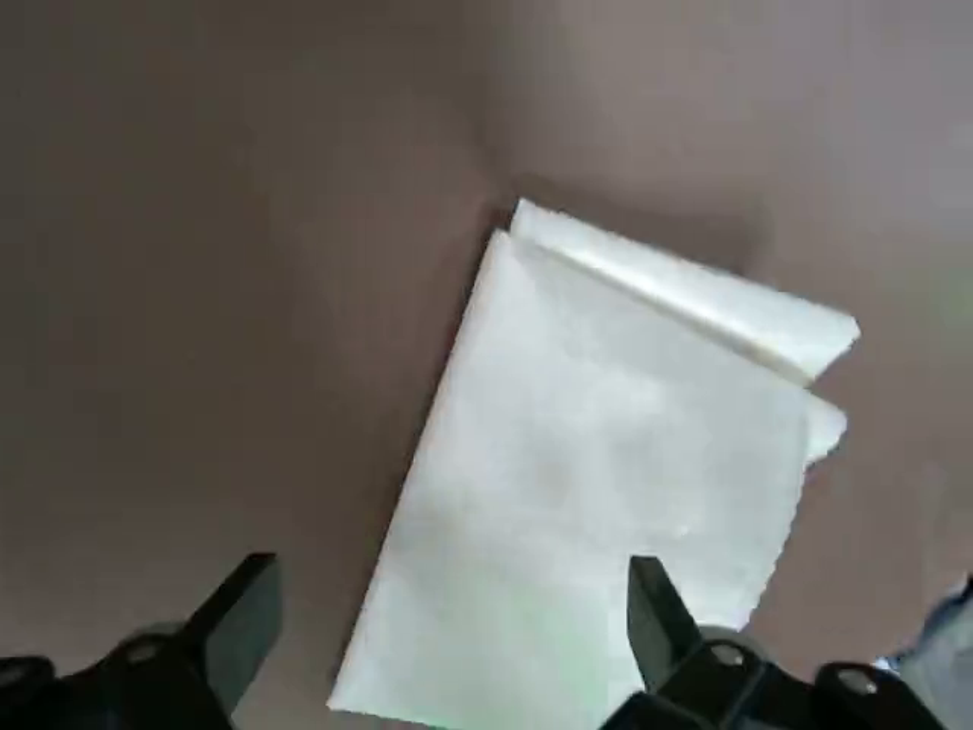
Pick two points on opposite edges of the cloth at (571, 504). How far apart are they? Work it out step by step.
Physical size ≈ 16.9 cm
Opposite edges: (416, 450), (769, 574)
Size in the image = sqrt((769 - 416)^2 + (574 - 450)^2) = 374 px
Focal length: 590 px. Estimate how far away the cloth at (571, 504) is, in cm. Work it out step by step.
Distance = focal length * physical size / size in the image = 590 * 16.9 / 374 = 26.7 cm
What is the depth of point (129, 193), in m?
0.188
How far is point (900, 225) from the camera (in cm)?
36.1
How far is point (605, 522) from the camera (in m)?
0.264
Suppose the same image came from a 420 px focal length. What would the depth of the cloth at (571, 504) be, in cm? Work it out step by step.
Distance = focal length * physical size / size in the image = 420 * 16.9 / 374 = 19.0 cm
